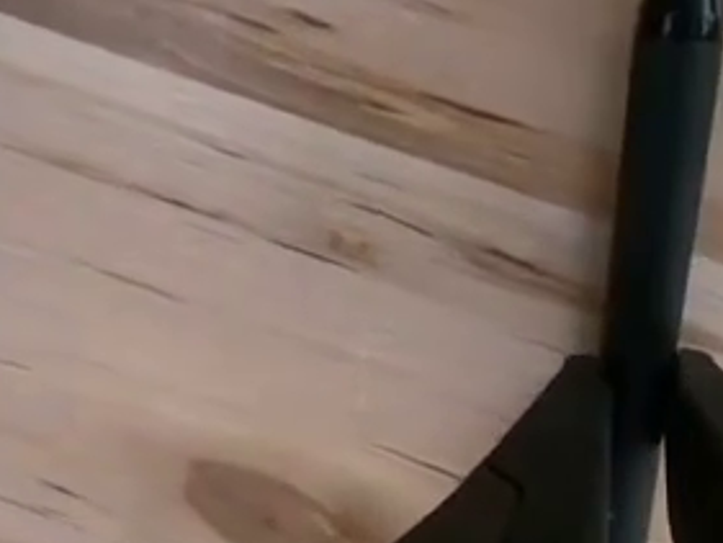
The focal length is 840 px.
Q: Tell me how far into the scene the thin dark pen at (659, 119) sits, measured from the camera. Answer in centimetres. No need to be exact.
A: It's 9 centimetres away.
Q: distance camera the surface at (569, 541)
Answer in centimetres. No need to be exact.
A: Roughly 6 centimetres from the viewpoint.
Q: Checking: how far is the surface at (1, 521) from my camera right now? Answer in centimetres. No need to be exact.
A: The depth is 15 centimetres.
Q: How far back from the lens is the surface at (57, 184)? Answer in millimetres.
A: It's roughly 122 millimetres from the lens.
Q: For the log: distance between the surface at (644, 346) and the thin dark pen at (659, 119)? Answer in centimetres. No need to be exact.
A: I'd say 3 centimetres.
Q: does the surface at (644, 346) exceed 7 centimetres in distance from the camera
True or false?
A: True
